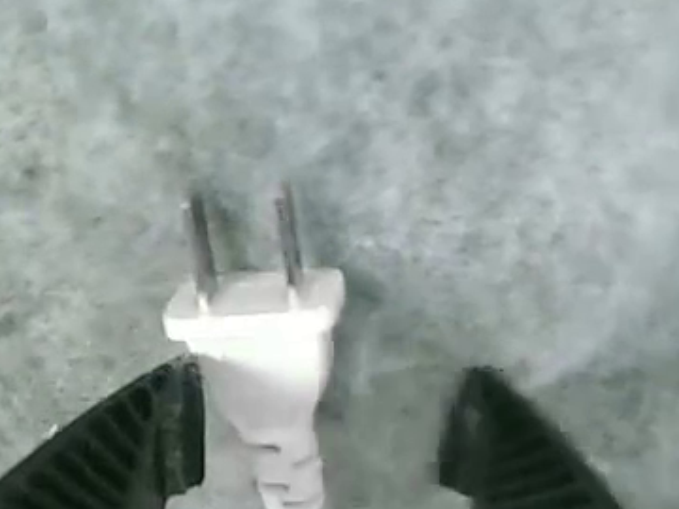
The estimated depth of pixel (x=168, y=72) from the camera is 4.4 in.
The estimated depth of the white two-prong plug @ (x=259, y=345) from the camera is 4.5 in.
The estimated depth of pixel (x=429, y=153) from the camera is 4.5 in.
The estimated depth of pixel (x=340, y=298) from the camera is 4.7 in.
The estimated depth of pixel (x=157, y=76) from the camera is 4.4 in.
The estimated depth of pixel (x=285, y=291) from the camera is 4.7 in.
